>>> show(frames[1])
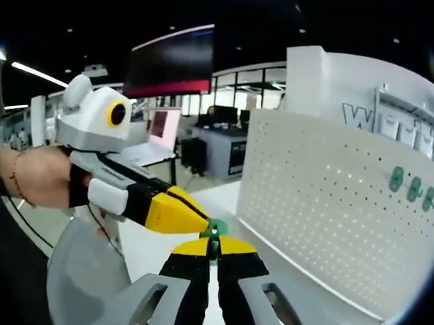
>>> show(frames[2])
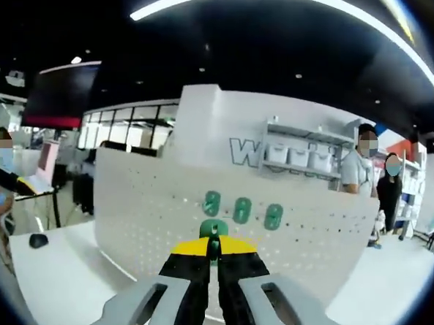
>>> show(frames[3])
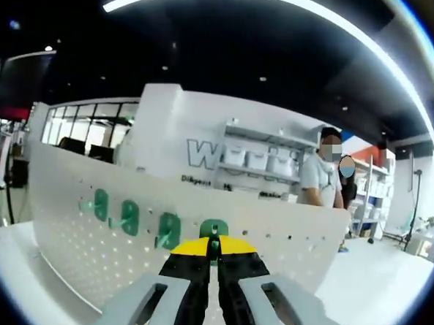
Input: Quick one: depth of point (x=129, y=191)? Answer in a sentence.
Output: The camera is separated from point (x=129, y=191) by 0.157m.
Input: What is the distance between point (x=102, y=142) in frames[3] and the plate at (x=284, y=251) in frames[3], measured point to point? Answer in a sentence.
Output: The straight-line distance between point (x=102, y=142) in frames[3] and the plate at (x=284, y=251) in frames[3] is 4.474m.
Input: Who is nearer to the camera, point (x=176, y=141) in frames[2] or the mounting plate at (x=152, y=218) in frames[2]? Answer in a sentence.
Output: For point (x=176, y=141) in frames[2] versus the mounting plate at (x=152, y=218) in frames[2], closer to the camera is the mounting plate at (x=152, y=218) in frames[2].
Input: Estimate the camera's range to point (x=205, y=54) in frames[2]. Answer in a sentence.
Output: Measured from the camera, point (x=205, y=54) in frames[2] is 1.926m away.
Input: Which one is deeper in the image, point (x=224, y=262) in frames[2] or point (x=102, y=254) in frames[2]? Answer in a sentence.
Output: Out of point (x=102, y=254) in frames[2] and point (x=224, y=262) in frames[2], the one further from the camera is point (x=102, y=254) in frames[2].
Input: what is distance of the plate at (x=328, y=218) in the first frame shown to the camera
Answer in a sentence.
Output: The camera's distance to the plate at (x=328, y=218) in the first frame shown comes out to 0.253m.
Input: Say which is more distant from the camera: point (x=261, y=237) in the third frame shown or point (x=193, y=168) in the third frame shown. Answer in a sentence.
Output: Seen from the camera, of point (x=261, y=237) in the third frame shown and point (x=193, y=168) in the third frame shown the further one is point (x=193, y=168) in the third frame shown.
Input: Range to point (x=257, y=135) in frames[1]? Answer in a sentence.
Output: The camera is separated from point (x=257, y=135) in frames[1] by 0.409m.
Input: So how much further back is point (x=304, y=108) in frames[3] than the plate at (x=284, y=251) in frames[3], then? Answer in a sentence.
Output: The distance from the camera to point (x=304, y=108) in frames[3] minus the distance to the plate at (x=284, y=251) in frames[3] comes out to 2.327m.
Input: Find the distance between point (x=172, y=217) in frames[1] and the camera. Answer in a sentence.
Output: Point (x=172, y=217) in frames[1] lies at roughly 0.111m from the camera.
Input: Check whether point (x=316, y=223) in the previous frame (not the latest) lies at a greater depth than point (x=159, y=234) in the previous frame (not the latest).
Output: no
